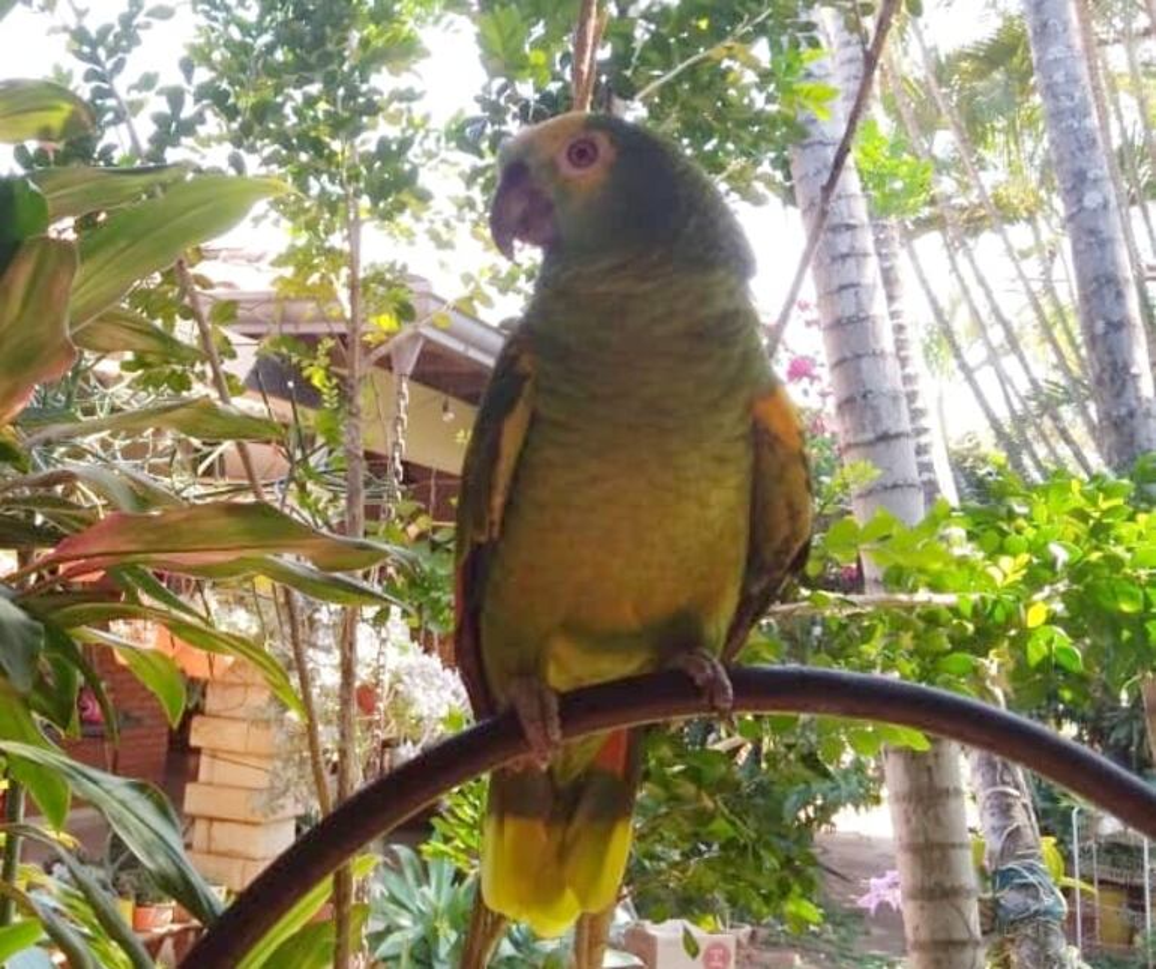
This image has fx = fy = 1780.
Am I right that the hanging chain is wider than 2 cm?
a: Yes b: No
a: Yes
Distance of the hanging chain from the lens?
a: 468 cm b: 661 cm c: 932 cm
a: 468 cm
